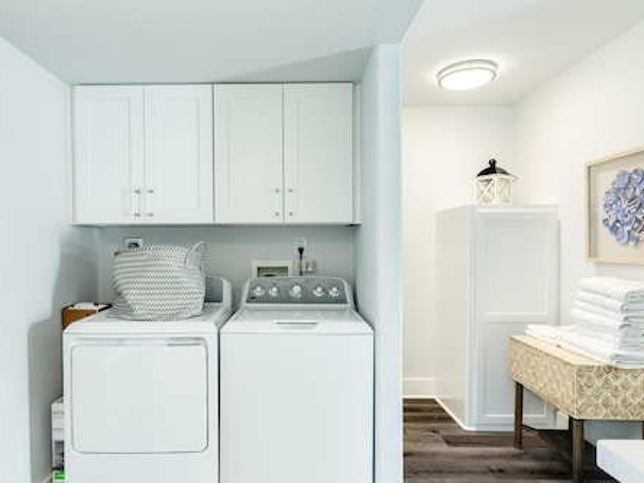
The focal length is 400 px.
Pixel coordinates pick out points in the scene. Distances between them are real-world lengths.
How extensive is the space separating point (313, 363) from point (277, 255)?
1.02 meters

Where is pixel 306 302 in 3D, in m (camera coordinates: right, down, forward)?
(-0.10, 0.37, 2.37)

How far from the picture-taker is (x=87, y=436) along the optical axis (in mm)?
1652

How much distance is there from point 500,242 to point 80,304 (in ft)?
8.74

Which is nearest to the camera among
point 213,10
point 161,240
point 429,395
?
point 213,10

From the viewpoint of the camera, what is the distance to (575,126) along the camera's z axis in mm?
2721

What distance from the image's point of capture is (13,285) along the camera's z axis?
167 cm

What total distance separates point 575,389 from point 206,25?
2385 millimetres

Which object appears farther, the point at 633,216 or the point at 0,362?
the point at 633,216

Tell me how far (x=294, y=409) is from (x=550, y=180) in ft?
7.92

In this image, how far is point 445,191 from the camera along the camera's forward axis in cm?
335

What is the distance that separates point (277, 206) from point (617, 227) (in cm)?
188

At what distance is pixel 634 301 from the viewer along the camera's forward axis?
81.2 inches

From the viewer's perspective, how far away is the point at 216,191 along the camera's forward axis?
2233 mm

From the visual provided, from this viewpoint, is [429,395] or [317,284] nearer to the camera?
[317,284]

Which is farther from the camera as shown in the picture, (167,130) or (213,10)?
(167,130)

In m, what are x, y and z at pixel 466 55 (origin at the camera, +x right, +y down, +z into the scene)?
(0.86, -1.12, 2.53)

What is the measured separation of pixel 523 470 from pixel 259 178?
2241 mm

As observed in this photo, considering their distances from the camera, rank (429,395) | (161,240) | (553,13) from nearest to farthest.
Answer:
(553,13) < (161,240) < (429,395)

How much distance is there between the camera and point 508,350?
9.19 ft

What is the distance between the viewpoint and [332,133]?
228 cm

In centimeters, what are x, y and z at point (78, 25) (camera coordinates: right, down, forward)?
(-99, -87, 157)

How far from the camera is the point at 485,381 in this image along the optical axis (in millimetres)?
2826
